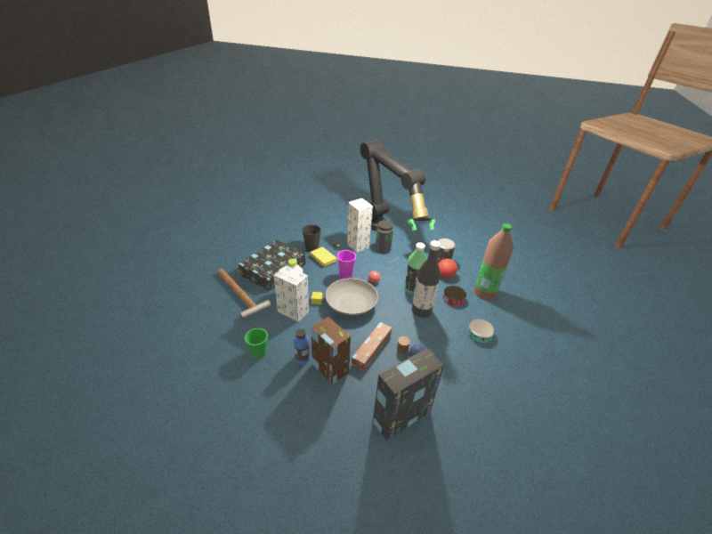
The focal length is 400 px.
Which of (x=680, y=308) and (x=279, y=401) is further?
(x=680, y=308)

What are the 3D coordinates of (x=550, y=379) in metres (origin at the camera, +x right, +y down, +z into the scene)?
(0.613, 0.355, 1.249)

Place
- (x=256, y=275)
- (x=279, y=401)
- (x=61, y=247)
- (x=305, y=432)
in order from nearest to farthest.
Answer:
1. (x=305, y=432)
2. (x=279, y=401)
3. (x=256, y=275)
4. (x=61, y=247)

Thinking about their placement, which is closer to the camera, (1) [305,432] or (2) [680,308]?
(1) [305,432]

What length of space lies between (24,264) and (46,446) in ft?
2.943

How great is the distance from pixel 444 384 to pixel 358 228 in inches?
28.94

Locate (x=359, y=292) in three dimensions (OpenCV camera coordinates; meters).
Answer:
(0.012, 0.097, 1.516)

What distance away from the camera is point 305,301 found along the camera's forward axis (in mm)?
1386

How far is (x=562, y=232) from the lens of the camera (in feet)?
6.379

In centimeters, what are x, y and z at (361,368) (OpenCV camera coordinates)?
(1.8, 31.5, 123.7)

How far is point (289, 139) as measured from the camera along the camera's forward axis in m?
2.754

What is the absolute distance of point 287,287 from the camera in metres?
1.321

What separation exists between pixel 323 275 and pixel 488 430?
82.2cm

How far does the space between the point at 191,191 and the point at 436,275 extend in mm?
1443

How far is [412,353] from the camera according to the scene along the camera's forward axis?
4.105 ft

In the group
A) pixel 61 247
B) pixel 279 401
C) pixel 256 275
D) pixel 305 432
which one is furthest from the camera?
pixel 61 247

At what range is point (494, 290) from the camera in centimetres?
149.8

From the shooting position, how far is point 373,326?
1.395 metres

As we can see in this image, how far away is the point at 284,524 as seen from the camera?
2.950ft

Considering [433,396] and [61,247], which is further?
[61,247]

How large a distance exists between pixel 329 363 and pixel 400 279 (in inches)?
22.54

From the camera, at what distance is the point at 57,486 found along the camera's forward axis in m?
0.941

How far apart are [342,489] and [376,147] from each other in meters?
1.305
